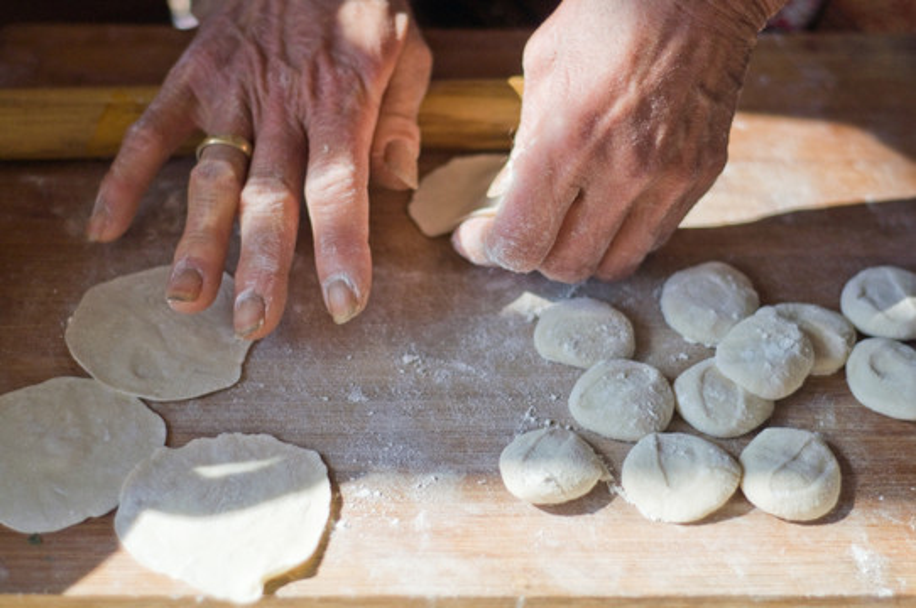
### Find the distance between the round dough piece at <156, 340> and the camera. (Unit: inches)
Along the camera's viewing axis, the round dough piece at <156, 340> is 21.5 inches out.

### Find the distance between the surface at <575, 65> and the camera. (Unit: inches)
Along the camera's viewing axis, the surface at <575, 65> is 20.3 inches out.

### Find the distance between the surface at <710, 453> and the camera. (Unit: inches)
Along the camera's viewing axis, the surface at <710, 453> is 19.9 inches out.

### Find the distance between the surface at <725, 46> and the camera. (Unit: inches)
Along the camera's viewing axis, the surface at <725, 46> is 20.6 inches out.

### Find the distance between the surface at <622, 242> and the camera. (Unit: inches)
Along the camera's viewing axis, the surface at <622, 242> is 21.7 inches out.

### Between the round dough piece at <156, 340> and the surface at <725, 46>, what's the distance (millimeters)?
The distance of the round dough piece at <156, 340> from the surface at <725, 46> is about 254 millimeters.

